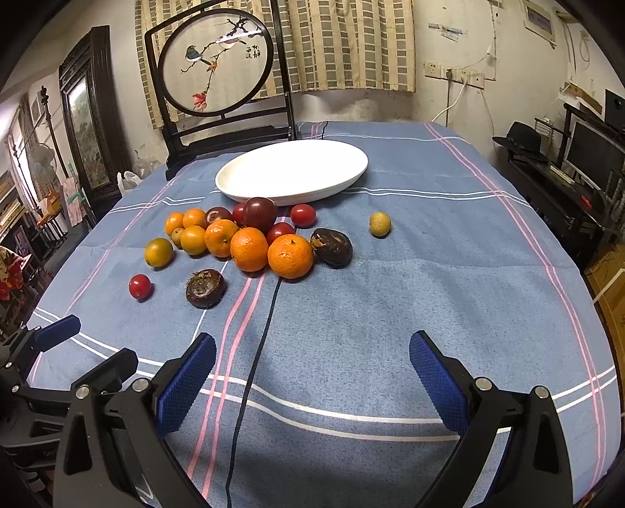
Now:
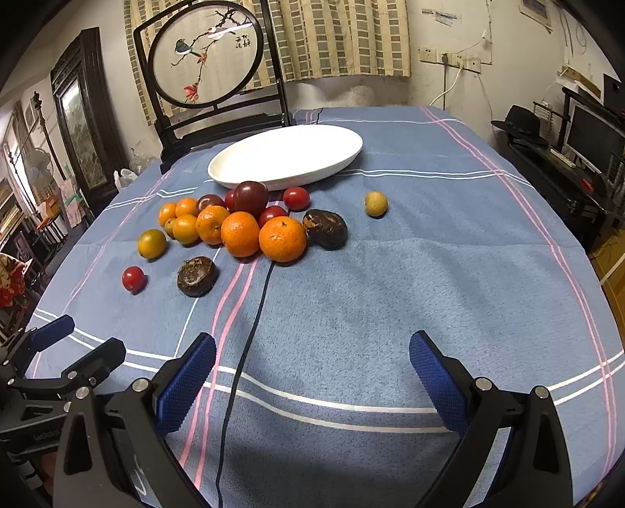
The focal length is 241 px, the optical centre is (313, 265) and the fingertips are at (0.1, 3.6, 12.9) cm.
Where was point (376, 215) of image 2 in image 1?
[379, 235]
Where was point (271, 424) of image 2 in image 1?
[280, 432]
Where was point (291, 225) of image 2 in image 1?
[299, 243]
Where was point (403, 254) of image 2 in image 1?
[405, 274]
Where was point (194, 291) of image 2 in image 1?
[203, 303]
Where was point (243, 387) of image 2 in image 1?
[254, 397]
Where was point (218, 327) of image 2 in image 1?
[227, 339]
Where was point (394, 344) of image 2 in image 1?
[395, 360]
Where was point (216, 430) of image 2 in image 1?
[227, 437]
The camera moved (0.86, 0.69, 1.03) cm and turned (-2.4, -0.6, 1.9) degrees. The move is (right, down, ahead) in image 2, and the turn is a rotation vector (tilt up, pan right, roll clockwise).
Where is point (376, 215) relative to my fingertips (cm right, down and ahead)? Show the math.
Same point in image 1: (379, 235)
Lens distortion: small
With the camera's turn undone = (379, 235) rotated by (2.4, 0.6, -1.9) degrees = (381, 222)
Parallax in y = 222 - 215 = 7 px, too small to triangulate
Estimated depth ≈ 24.7 cm
Right of the camera ≈ 6.6 cm
Down from the camera ≈ -5.4 cm
Offset = (right, down, depth) - fingertips = (6.6, -5.4, 24.7) - (0.1, 3.6, 12.9) = (6.5, -9.0, 11.8) cm
Between the fingers? no
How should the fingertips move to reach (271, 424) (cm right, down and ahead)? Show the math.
Same point in image 1: (280, 432)
Lens distortion: too large to triangulate
Estimated depth ≈ 12.0 cm
Right of the camera ≈ -2.6 cm
Down from the camera ≈ 9.5 cm
Offset = (right, down, depth) - fingertips = (-2.6, 9.5, 12.0) - (0.1, 3.6, 12.9) = (-2.7, 5.9, -0.9) cm
Between the fingers? no
